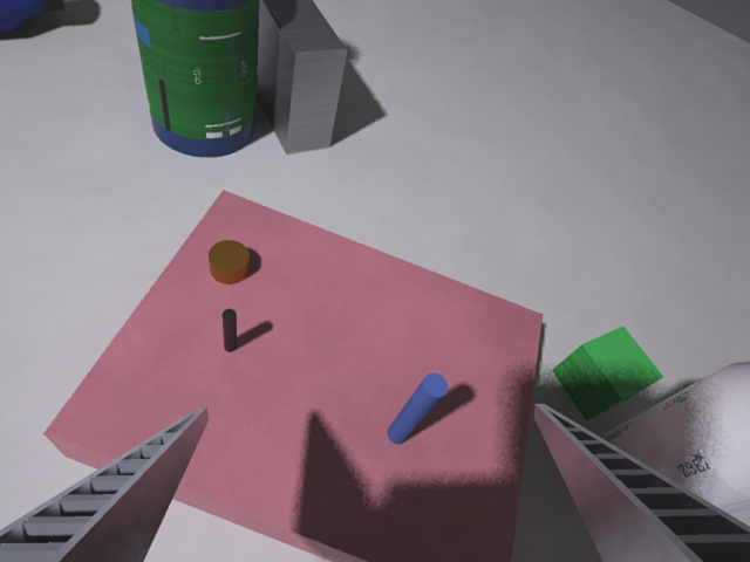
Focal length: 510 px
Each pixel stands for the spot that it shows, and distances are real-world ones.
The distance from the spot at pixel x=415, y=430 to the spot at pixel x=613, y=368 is 0.11 m.
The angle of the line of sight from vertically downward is 37 degrees.
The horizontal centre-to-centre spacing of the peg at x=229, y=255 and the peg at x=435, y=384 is 0.11 m.
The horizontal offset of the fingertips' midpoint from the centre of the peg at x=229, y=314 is 0.07 m.
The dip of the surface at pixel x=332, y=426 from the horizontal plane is 0 degrees.
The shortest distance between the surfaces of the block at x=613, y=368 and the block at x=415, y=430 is 0.02 m.
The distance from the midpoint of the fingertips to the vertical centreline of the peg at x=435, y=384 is 0.03 m.
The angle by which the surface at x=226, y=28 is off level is 90 degrees.
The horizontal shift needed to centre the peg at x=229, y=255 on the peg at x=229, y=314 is 0.04 m.
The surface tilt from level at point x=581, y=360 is 90 degrees.
